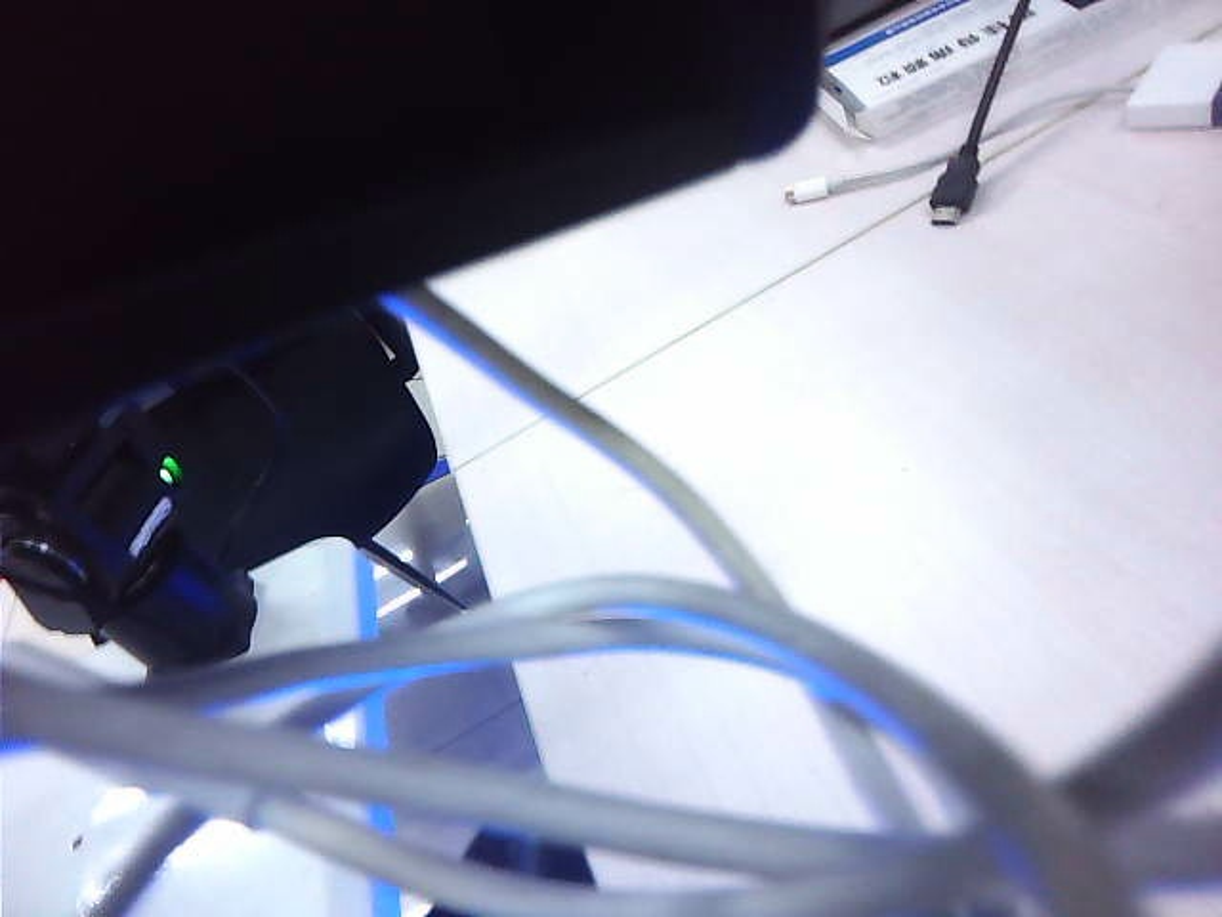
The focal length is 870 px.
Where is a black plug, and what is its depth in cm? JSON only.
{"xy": [951, 195], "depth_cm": 45.6}
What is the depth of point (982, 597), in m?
0.314
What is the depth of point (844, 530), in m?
0.356
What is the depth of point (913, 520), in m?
0.346
